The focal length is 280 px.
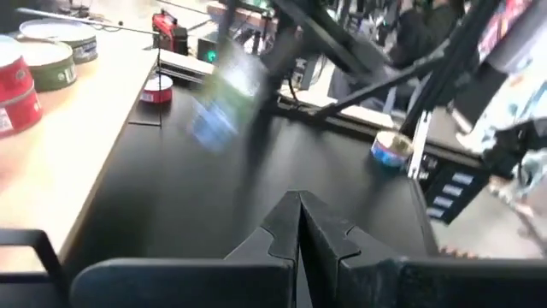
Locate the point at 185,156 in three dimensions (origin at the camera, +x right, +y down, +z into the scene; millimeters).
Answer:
(-167, 0, 511)

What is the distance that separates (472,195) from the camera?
718 mm

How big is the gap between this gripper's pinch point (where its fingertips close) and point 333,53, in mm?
148

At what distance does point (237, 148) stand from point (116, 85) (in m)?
0.25

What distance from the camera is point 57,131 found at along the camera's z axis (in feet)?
0.91

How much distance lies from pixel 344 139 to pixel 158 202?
453 millimetres

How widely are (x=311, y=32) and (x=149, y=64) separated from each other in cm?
33.2

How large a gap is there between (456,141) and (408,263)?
3.52m

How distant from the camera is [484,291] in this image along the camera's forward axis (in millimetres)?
35

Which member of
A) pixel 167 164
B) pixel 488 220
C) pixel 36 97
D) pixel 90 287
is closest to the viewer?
pixel 90 287

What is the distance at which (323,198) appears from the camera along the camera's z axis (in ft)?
1.64

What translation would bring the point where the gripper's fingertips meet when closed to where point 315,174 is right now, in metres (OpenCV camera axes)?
(0.070, 0.018, 0.440)

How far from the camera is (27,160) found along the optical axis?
0.786 feet

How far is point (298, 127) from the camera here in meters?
0.68

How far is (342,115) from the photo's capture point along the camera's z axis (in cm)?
73.0

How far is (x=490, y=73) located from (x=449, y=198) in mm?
3109

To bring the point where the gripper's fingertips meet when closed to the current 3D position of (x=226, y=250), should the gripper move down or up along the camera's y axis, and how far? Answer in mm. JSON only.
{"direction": "down", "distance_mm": 110}

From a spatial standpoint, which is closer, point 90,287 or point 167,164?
point 90,287

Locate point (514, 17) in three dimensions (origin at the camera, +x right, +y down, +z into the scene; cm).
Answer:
(252.9, -146.8, 290.1)

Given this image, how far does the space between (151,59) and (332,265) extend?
1.615ft

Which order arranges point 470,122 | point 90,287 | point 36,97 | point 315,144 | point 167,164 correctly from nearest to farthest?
point 90,287 → point 36,97 → point 167,164 → point 315,144 → point 470,122

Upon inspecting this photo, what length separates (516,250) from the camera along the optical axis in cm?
181.6

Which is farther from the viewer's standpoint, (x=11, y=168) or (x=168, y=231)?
(x=168, y=231)

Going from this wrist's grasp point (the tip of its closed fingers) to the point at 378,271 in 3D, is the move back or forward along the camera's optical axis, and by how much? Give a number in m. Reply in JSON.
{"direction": "back", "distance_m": 0.066}

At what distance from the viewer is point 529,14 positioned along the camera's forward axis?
2.70m

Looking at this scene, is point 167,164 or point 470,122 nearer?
point 167,164

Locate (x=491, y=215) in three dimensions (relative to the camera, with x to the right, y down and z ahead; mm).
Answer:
(1646, 447, 2078)
